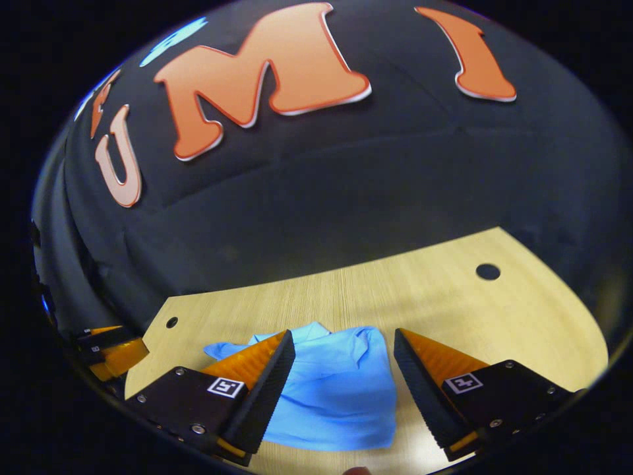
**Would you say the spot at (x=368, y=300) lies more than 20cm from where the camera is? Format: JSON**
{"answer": true}

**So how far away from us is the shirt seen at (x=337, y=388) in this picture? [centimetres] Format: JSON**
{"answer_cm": 22.3}

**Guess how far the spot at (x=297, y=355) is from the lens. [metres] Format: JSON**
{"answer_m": 0.298}

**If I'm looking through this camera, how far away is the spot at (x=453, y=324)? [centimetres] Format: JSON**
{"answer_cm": 26.0}

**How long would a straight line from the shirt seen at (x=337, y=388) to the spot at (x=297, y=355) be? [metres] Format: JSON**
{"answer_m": 0.097}

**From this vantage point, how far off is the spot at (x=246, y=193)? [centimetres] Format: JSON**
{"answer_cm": 38.2}

